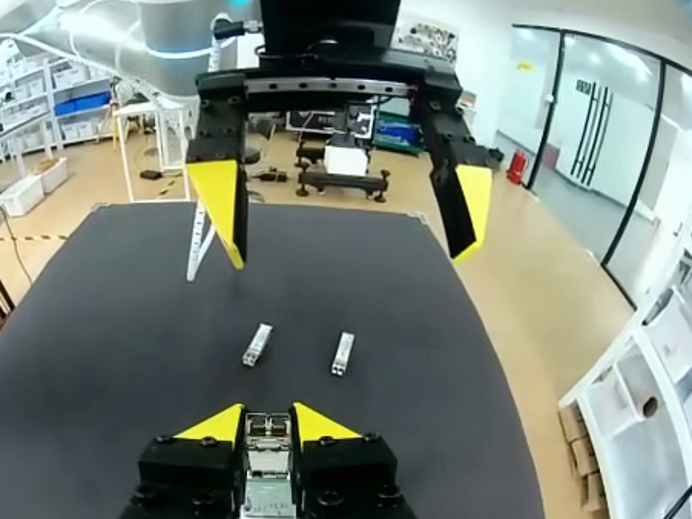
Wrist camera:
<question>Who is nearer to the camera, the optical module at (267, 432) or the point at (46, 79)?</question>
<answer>optical module at (267, 432)</answer>
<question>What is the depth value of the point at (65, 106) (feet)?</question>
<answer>8.6</answer>
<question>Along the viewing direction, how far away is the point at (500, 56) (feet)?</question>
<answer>12.2</answer>
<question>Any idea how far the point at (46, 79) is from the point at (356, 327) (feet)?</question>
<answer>16.4</answer>
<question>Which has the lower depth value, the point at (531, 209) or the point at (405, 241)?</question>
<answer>point at (405, 241)</answer>
